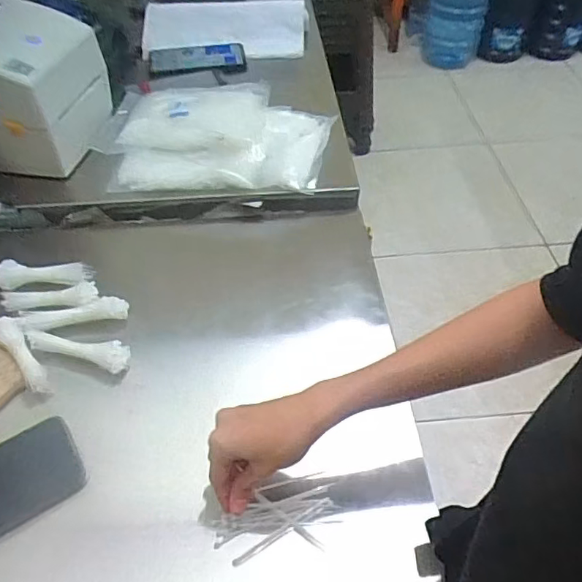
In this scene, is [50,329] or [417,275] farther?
[417,275]

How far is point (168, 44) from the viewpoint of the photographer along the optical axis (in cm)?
110.5

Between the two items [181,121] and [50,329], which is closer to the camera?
[50,329]

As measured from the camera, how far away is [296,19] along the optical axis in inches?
42.84

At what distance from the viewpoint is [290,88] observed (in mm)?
1176

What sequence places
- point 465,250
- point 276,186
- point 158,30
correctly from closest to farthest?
point 276,186
point 158,30
point 465,250

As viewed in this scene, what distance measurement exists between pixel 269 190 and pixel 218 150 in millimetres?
90

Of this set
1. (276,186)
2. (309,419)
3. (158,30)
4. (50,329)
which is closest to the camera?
(309,419)

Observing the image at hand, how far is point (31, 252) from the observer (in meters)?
0.764

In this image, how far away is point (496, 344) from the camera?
0.379 metres

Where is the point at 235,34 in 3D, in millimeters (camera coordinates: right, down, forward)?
(-114, -528, 1083)

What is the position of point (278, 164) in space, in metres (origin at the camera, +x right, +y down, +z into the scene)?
(-0.018, -0.178, 0.744)

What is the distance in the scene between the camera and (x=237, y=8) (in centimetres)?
113.2

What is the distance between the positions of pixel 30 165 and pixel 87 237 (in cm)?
12.6

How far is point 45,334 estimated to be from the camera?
57.8cm

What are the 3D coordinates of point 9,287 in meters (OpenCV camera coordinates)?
(-0.346, -0.004, 0.646)

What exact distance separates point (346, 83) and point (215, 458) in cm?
197.4

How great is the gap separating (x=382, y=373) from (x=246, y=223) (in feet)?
1.334

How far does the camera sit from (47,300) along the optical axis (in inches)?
24.13

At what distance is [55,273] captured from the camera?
25.62 inches

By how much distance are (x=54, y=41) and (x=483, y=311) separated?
76.3 cm

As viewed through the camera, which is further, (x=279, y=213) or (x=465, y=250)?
(x=465, y=250)

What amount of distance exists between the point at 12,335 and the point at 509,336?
1.656 feet
